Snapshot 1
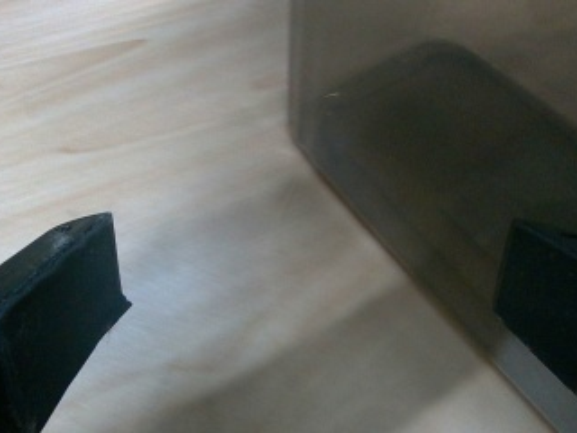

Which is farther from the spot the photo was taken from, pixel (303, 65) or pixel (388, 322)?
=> pixel (303, 65)
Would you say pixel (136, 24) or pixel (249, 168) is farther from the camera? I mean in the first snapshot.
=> pixel (136, 24)
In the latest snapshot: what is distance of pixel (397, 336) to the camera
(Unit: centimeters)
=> 14
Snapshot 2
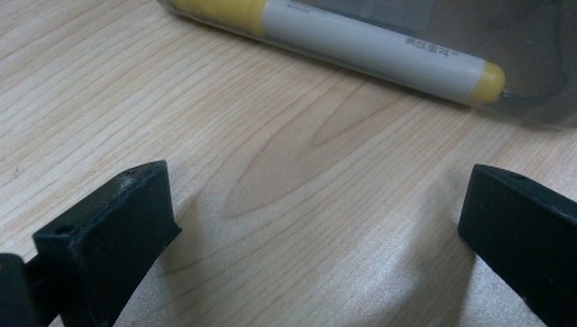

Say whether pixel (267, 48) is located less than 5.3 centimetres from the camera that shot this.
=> nope
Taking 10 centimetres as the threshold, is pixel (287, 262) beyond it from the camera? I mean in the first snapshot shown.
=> yep
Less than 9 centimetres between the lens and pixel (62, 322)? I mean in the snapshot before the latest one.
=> yep
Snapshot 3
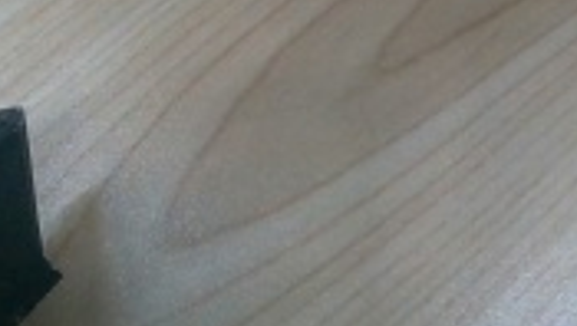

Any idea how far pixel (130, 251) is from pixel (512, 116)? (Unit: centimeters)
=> 6
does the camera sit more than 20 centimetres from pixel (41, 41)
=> nope
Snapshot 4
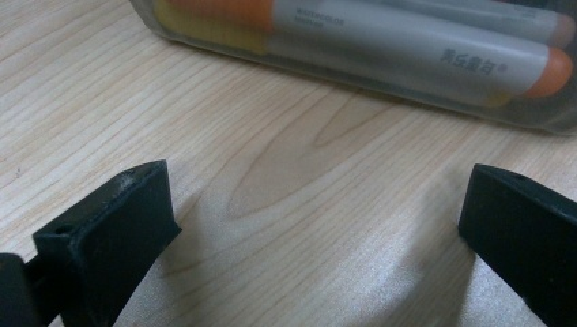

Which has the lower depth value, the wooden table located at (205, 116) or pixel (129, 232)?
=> pixel (129, 232)
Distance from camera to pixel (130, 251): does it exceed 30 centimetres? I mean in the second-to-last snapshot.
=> nope
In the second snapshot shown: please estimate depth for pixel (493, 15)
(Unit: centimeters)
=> 14
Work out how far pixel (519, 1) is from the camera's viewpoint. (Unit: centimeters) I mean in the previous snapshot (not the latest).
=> 11
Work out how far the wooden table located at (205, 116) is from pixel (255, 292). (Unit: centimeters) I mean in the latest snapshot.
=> 7
